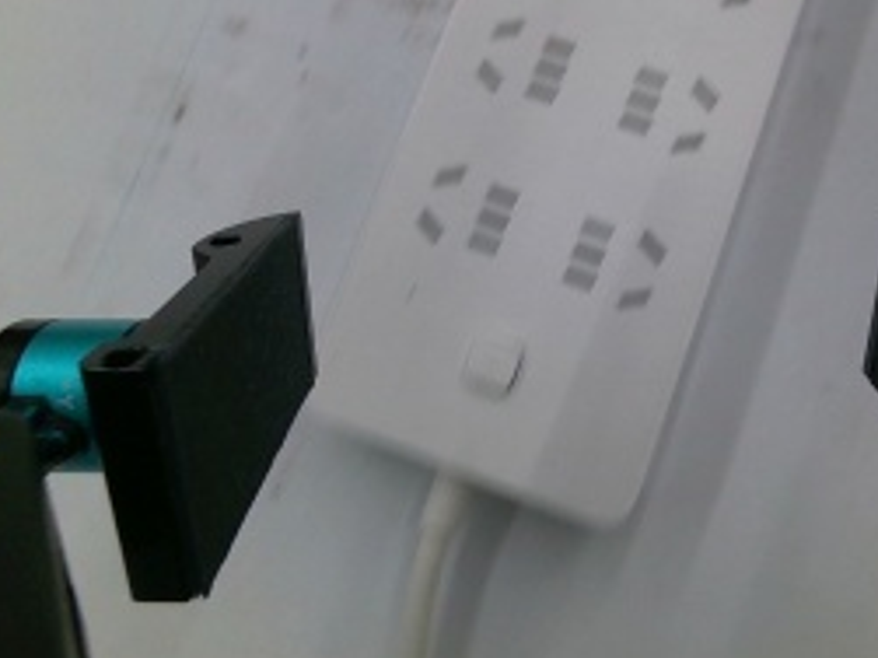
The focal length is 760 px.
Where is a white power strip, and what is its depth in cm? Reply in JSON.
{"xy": [512, 330], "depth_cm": 18.5}
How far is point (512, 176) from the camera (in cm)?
19.2
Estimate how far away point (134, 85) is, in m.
0.232
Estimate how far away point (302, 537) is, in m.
0.206
